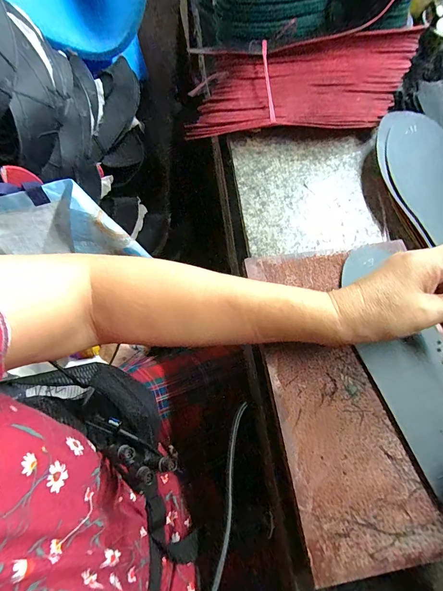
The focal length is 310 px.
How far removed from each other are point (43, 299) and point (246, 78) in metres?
0.36

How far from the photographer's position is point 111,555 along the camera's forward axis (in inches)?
9.46

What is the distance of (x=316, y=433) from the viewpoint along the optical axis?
0.27 meters

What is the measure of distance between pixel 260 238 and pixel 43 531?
0.32 meters

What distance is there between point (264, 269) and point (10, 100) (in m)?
0.49

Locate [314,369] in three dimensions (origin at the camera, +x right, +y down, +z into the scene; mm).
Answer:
(87, 69, 295)

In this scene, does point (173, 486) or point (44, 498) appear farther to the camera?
point (173, 486)

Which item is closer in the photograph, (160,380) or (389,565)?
(389,565)

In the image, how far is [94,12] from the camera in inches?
48.12

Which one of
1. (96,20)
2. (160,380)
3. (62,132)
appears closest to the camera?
(160,380)

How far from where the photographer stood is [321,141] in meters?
0.44

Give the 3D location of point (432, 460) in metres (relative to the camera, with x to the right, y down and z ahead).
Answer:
(0.180, 0.141, 0.268)

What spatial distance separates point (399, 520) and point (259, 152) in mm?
422

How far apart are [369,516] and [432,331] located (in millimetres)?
176

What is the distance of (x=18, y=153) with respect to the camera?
54.9cm

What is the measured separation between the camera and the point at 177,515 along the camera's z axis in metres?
0.36

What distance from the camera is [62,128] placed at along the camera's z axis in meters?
0.60

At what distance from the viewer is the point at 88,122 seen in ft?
2.16

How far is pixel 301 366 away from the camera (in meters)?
0.30

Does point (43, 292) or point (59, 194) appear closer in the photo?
point (43, 292)

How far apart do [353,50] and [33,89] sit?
501 millimetres

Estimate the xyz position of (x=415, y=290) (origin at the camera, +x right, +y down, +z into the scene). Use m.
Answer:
(0.143, -0.003, 0.231)

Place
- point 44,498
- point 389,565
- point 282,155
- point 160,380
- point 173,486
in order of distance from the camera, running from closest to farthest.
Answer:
point 44,498 → point 389,565 → point 173,486 → point 282,155 → point 160,380
